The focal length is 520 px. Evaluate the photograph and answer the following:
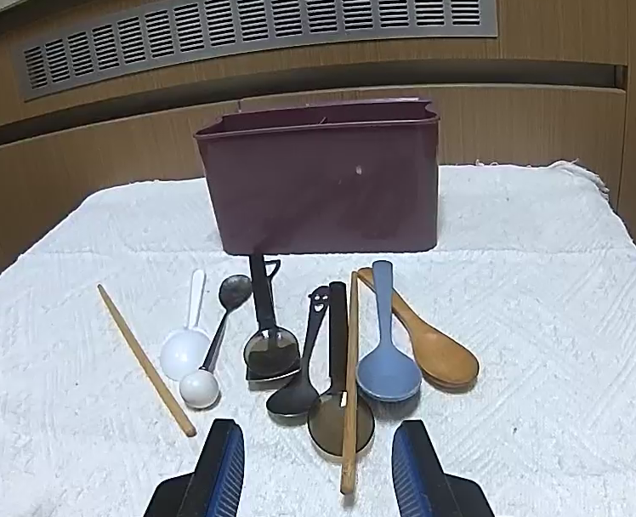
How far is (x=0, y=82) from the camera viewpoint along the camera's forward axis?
603 mm

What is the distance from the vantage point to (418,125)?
1.178ft

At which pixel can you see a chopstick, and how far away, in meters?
(350, 383), 0.268 meters

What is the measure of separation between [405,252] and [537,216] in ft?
0.449

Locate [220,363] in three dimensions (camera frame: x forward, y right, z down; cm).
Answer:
(31.3, -6.0, 6.4)

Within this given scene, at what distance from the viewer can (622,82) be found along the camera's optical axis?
50.0 cm

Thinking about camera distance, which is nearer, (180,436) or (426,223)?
(180,436)

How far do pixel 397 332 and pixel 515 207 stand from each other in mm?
217

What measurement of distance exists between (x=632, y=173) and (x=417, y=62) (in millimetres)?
286

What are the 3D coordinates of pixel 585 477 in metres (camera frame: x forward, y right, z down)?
(0.203, 0.124, 0.098)

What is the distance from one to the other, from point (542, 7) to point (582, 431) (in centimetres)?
44.5

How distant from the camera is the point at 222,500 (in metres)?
0.091

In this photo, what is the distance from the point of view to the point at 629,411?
232 millimetres

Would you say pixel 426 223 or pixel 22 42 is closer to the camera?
pixel 426 223

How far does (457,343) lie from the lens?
0.306m

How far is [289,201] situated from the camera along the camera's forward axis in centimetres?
40.6

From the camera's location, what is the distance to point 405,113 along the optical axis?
0.428 meters

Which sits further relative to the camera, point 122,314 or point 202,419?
point 122,314
